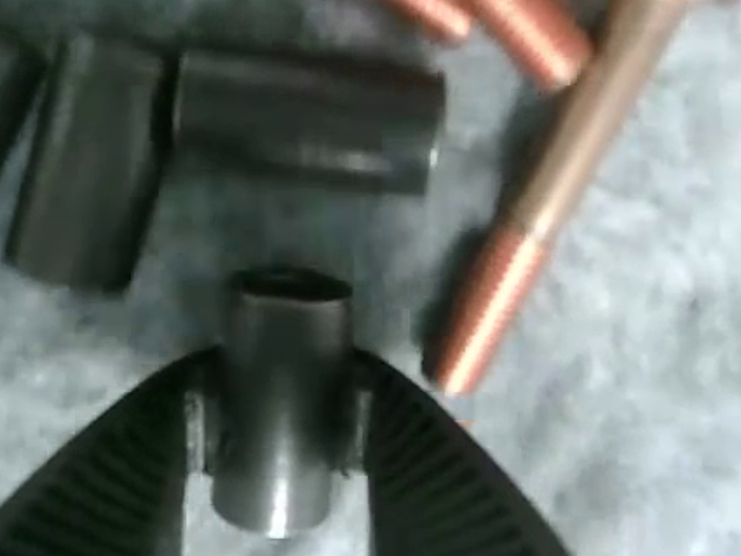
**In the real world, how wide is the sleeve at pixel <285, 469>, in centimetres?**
Approximately 1.8 cm.

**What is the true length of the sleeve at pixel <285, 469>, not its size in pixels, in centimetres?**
Approximately 3.7 cm.

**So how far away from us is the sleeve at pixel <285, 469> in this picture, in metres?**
Approximately 0.104 m.

